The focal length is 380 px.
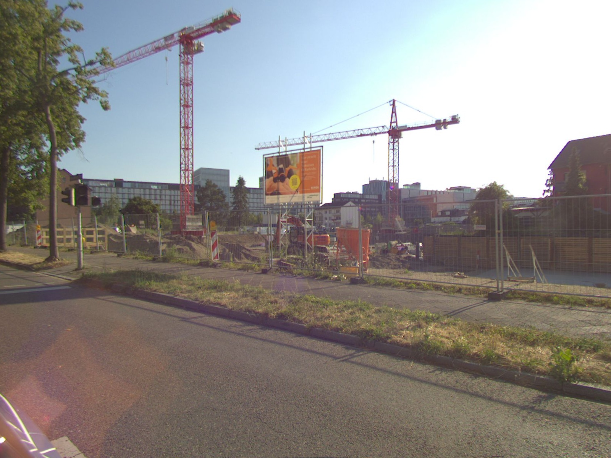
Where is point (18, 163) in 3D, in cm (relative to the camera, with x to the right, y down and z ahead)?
(-1608, -357, 2203)

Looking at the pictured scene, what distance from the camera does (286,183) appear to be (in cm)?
1529

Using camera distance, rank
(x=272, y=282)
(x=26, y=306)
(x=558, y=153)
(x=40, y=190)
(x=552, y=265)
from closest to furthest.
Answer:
(x=26, y=306)
(x=272, y=282)
(x=40, y=190)
(x=552, y=265)
(x=558, y=153)

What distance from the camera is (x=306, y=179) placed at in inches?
576

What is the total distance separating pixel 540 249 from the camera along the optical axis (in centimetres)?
3678

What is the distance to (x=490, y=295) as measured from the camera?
7.42 meters

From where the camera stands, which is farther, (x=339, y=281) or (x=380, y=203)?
(x=339, y=281)

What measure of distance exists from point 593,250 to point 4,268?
139 ft

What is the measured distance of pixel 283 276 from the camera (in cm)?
1116

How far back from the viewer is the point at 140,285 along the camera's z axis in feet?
32.0

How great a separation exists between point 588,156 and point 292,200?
5066cm

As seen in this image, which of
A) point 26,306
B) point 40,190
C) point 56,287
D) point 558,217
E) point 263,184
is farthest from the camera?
point 558,217

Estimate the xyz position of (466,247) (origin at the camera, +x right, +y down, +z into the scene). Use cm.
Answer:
(1781, 203, 4156)

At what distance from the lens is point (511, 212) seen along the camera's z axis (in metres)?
40.9

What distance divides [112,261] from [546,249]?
123 feet

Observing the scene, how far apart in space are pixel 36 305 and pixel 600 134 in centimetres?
6486

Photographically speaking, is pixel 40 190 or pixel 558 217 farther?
pixel 558 217

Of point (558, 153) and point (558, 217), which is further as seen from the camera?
point (558, 153)

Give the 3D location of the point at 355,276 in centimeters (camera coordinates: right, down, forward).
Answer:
(138, 128, 1042)

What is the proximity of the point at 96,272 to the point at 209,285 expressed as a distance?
507cm

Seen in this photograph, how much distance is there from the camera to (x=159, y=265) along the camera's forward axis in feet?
47.3

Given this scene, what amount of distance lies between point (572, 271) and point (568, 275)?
309 centimetres

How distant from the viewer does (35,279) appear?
12684mm
